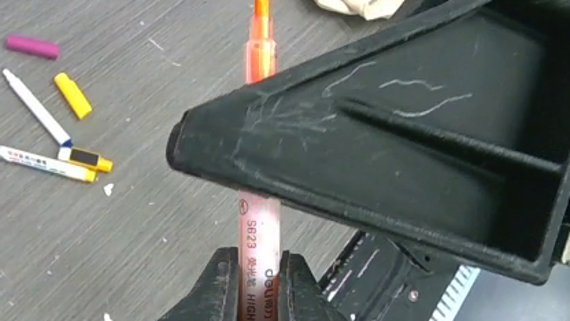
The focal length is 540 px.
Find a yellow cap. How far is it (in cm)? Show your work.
Pixel: (65, 82)
Edge pixels: (59, 73), (86, 114)
Apparent span = √((86 − 59)² + (114 − 73)²) = 49 px
Real span ≈ 4.2 cm
Depth = focal length × real span / apparent span = 540 × 4.2 / 49 = 46.3 cm
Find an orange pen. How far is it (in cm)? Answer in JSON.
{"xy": [259, 213], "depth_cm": 12.3}
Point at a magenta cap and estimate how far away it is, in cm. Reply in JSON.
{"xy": [22, 44], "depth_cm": 45.0}
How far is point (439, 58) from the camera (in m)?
0.121
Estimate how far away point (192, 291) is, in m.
0.112
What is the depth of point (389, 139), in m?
0.120
